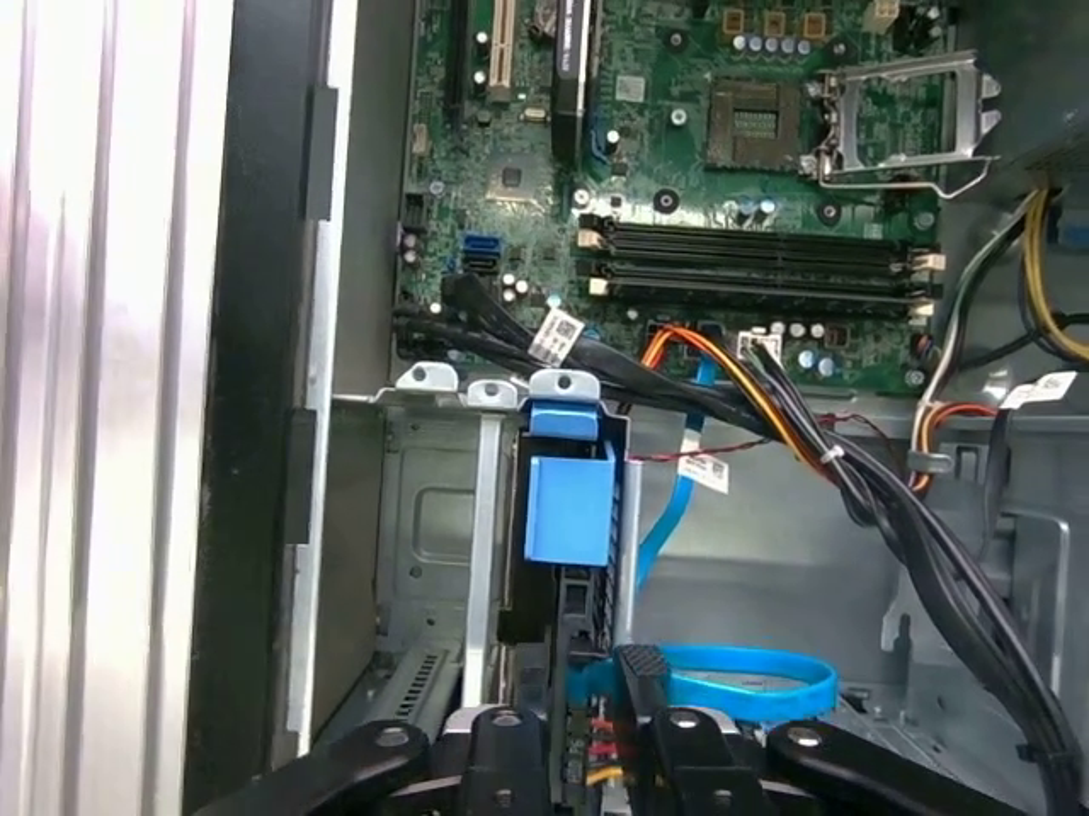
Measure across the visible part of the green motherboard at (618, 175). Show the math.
Physical size ~ 24.2 cm
Edges: (408, 158), (937, 202)
Size in pixels = sqrt((937 - 408)**2 + (202 - 158)**2) = 531 px
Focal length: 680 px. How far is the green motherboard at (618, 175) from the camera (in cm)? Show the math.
Distance = focal length * physical size / size in pixels = 680 * 24.2 / 531 = 31.0 cm
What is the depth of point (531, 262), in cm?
30.7
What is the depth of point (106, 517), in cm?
32.9
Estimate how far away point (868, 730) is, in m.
0.276
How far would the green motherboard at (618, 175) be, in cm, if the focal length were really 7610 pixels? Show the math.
Distance = focal length * physical size / size in pixels = 7610 * 24.2 / 531 = 346.8 cm
